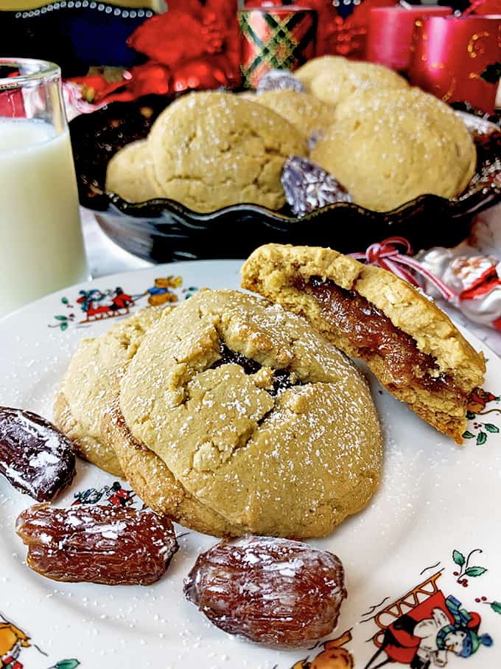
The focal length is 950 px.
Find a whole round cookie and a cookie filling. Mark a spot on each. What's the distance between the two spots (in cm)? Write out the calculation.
Whole round cookie: at (255, 414), depth ≈ 26.2 cm
Cookie filling: at (378, 337), depth ≈ 28.4 cm
Difference in the image plane ≈ 4.3 cm
Depth difference = 28.4 − 26.2 = 2.2 cm
Straight-line distance = √(difference in the image plane² + depth difference²) = √(4.3² + 2.2²) = 4.8 cm
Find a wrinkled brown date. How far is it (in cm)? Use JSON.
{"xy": [96, 543], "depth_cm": 24.6}
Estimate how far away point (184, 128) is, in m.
0.356
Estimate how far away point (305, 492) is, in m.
0.257
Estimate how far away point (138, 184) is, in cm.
37.6
